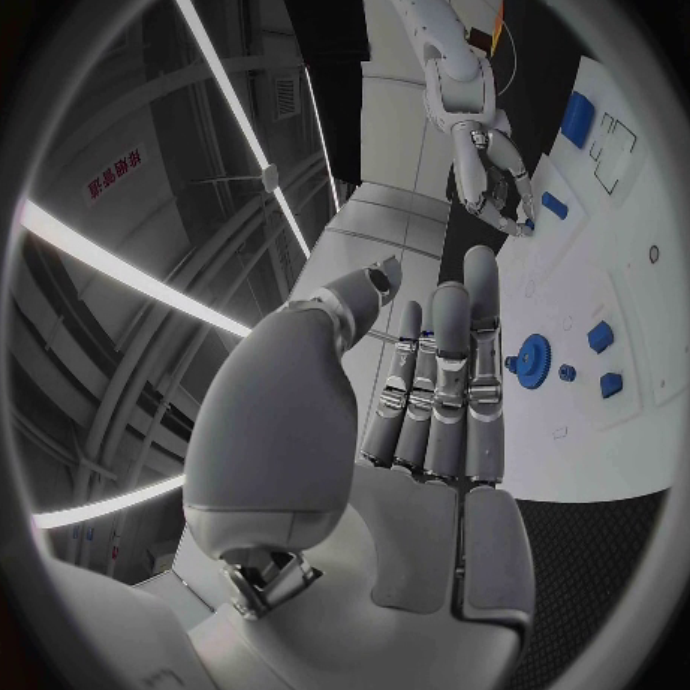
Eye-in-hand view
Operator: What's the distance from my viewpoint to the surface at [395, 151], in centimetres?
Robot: 151.8
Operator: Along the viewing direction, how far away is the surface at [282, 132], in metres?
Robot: 2.568
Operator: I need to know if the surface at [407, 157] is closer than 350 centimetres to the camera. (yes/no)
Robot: yes
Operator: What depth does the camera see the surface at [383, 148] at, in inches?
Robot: 60.3
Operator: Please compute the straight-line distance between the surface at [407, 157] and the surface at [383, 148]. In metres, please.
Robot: 0.232
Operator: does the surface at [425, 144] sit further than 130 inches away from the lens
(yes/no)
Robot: no
